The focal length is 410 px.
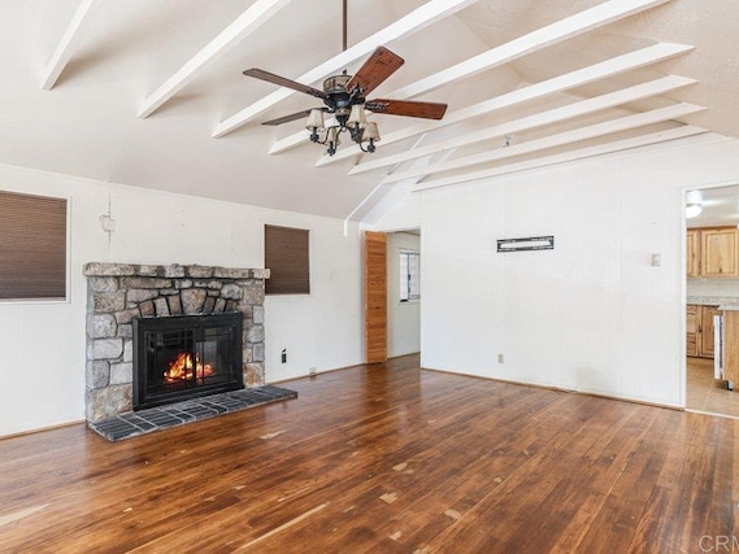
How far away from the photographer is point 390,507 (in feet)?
7.90

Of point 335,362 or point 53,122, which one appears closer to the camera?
point 53,122

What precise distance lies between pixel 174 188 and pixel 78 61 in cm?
175

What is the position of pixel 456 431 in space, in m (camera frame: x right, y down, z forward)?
(0.77, 1.37, 3.65)

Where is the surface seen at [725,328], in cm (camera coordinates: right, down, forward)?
(438, 64, 514)

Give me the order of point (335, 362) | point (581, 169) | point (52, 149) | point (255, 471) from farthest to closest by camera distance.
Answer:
point (335, 362) → point (581, 169) → point (52, 149) → point (255, 471)

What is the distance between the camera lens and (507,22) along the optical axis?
3.46m

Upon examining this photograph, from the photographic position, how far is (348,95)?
2.54 m

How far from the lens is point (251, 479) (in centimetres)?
275

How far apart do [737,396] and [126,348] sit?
22.0 ft

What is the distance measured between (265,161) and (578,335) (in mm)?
4245

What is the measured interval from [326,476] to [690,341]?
23.1ft

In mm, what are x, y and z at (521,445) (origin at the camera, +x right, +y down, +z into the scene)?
(1229, 1367, 3352)

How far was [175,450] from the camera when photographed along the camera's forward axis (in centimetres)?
320

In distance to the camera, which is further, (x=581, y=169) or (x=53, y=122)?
(x=581, y=169)

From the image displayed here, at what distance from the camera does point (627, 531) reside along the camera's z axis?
7.27 ft

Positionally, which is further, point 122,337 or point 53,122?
point 122,337

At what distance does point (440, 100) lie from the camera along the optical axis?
475cm

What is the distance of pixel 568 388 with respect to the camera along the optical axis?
16.7ft

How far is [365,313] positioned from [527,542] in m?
4.73

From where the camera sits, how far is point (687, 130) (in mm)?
4131

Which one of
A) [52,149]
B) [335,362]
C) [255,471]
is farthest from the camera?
[335,362]

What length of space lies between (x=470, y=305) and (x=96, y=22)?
5.03 meters
